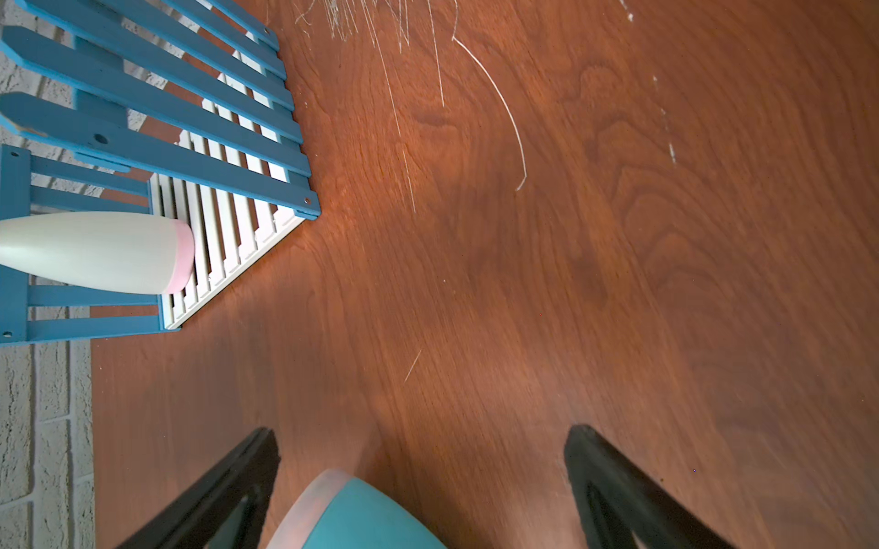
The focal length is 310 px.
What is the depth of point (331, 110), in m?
0.280
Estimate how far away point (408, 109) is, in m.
0.234
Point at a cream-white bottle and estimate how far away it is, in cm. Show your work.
Position in the image: (102, 250)
Opposite edges: (94, 288), (98, 212)
Size in the image = √((98 - 94)² + (288 - 212)²) = 76 px
True size ≈ 7.3 cm
Depth = focal length · true size / size in the image = 310 · 7.3 / 76 = 29.8 cm
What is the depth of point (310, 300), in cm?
27.8
